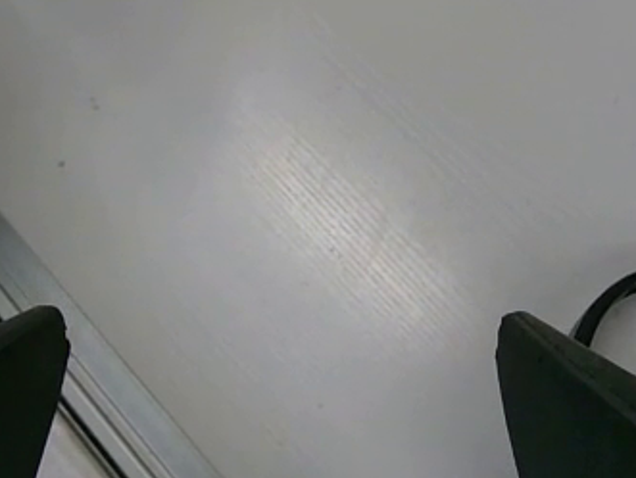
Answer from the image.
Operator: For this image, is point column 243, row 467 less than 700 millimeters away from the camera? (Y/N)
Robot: Y
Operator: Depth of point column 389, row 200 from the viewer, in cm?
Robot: 39.7 centimeters
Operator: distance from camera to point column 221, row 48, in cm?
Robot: 43.4 centimeters
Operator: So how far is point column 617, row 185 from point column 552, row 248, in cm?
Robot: 4.6 centimeters
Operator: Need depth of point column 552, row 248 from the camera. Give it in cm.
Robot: 37.7 centimeters
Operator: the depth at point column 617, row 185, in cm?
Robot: 37.8 centimeters
